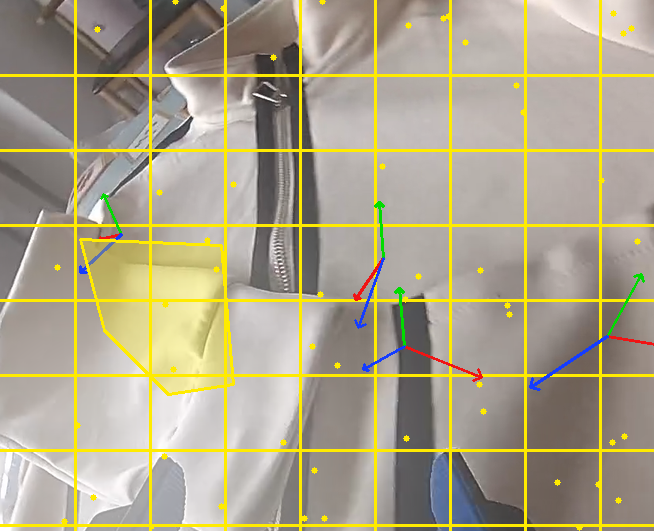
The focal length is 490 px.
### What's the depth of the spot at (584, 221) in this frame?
16.3cm.

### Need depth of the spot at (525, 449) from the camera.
13.8cm.

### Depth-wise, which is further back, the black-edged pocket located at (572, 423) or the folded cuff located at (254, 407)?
The folded cuff.

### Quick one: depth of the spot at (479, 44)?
25.2cm.

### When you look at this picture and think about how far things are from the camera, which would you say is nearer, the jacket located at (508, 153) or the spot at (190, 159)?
The jacket located at (508, 153).

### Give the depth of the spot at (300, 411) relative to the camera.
19.2cm.

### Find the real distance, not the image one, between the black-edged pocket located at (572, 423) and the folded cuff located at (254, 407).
13.0cm.

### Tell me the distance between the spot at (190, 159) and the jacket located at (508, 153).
26.6cm.

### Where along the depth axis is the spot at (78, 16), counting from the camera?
142.5cm.

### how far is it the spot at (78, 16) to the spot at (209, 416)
175.9cm.

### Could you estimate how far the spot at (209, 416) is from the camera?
21.5cm.

